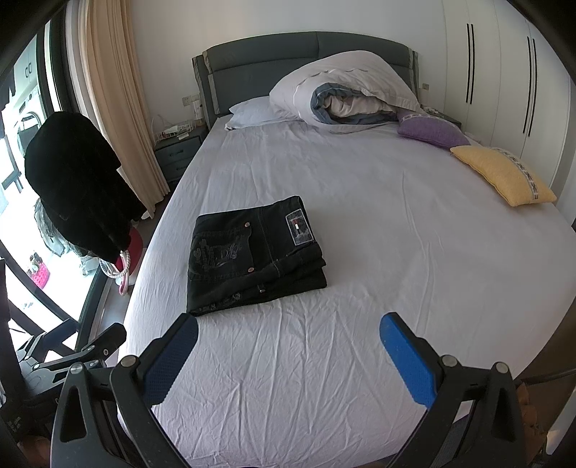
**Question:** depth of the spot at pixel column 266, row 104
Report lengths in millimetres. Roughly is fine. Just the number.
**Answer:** 1241

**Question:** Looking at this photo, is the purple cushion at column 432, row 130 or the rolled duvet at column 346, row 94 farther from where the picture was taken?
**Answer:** rolled duvet

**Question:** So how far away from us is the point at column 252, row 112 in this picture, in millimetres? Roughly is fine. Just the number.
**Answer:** 1235

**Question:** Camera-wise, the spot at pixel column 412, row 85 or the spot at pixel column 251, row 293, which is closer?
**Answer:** spot at pixel column 251, row 293

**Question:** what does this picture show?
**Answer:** a bedroom seen from above a bed with folded dark jeans on a pale sheet, a bunched-up duvet and a few pillows near the headboard, and black gripper parts in the foreground.

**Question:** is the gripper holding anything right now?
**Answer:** no, it isn't holding anything.

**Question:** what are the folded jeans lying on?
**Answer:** a bed with a pale sheet

